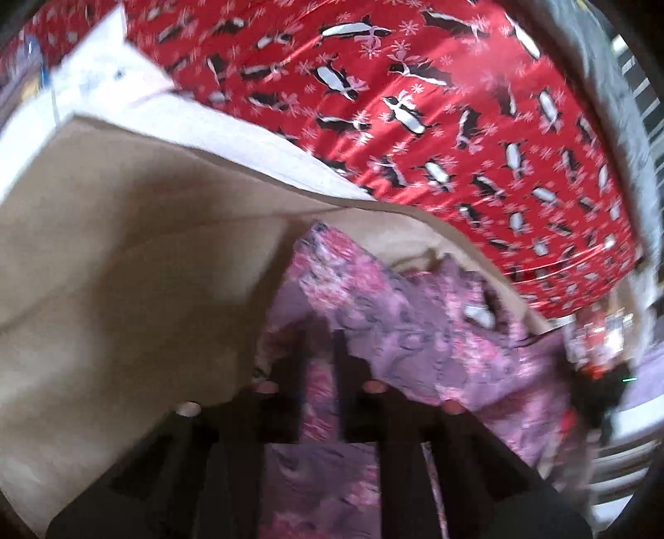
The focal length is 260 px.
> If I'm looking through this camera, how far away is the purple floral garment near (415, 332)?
~14.3 centimetres
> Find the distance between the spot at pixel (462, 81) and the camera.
~15.9 centimetres
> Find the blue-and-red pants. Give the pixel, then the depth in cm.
blue-and-red pants not visible
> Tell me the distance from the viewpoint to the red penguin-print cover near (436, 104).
~19.0 centimetres
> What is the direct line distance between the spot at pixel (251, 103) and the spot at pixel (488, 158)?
~26.8 centimetres
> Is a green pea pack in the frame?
nope
